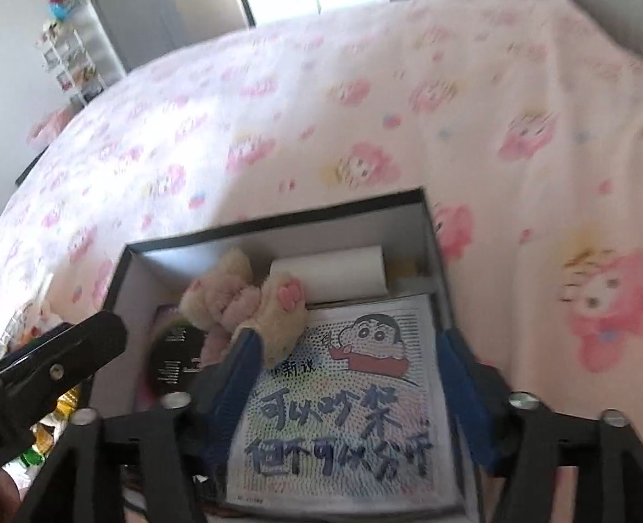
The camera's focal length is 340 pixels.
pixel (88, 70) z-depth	1739 mm
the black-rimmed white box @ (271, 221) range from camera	276 mm
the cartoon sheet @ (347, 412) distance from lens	230 mm
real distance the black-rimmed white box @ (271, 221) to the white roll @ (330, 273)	65 mm
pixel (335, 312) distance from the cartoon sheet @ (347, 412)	84 mm
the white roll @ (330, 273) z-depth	283 mm
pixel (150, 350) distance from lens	304 mm
